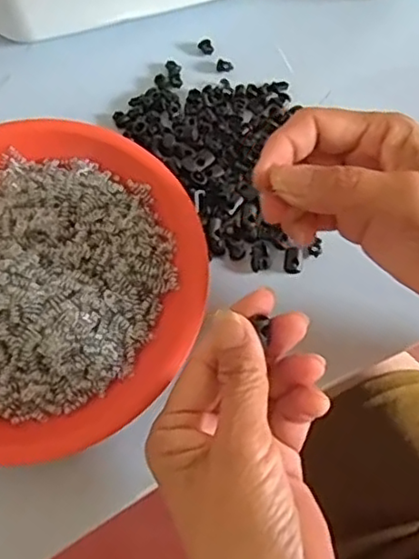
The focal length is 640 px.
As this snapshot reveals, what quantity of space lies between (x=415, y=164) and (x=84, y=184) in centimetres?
19.2

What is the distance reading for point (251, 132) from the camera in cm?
41.5

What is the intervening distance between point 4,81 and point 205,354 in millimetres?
255

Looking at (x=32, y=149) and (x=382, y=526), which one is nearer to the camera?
(x=32, y=149)

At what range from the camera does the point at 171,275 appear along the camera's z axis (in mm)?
372

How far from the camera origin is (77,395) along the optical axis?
347 millimetres

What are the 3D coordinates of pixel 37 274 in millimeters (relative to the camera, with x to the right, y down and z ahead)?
(-93, -4, 348)

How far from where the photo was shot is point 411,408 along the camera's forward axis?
495mm

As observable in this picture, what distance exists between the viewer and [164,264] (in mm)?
373

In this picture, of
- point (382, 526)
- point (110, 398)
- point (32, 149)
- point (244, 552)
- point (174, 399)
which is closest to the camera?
point (244, 552)

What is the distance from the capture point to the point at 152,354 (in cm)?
35.3

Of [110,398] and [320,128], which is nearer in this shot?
[320,128]

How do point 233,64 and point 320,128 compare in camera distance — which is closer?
point 320,128

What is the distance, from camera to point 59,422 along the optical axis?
1.114 ft

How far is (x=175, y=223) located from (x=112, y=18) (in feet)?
0.564

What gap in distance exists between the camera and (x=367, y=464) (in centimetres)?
49.2

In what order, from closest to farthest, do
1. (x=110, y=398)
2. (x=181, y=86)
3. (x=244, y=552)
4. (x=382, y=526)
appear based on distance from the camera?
(x=244, y=552), (x=110, y=398), (x=181, y=86), (x=382, y=526)

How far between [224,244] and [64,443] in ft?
0.477

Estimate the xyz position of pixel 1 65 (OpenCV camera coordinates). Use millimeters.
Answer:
(-146, -149, 428)

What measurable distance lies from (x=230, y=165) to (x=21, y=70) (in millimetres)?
162

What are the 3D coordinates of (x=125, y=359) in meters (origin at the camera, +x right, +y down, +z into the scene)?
(-0.046, 0.042, 0.357)

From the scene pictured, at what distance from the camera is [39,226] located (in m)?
0.359
